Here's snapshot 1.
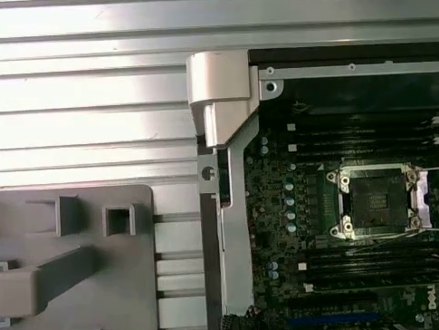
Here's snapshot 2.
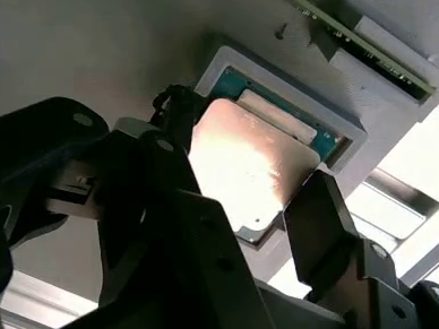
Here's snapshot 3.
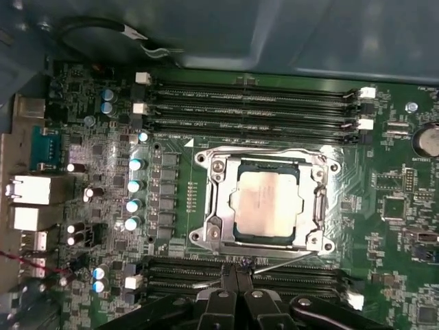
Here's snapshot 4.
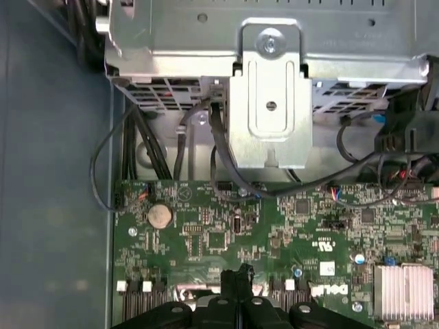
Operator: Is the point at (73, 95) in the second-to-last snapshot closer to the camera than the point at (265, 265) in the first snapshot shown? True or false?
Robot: true
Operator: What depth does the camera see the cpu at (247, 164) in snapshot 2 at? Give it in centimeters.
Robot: around 15.1 cm
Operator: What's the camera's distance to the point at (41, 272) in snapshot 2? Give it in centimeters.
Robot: around 19.8 cm
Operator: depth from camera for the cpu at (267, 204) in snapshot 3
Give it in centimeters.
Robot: around 18.7 cm
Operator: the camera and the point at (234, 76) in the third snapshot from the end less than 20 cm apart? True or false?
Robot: true
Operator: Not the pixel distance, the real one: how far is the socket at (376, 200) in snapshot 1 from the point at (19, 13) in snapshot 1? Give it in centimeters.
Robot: around 42.4 cm
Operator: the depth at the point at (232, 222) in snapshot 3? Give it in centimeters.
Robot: around 18.8 cm
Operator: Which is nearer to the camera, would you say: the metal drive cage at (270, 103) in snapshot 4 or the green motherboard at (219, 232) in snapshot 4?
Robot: the metal drive cage
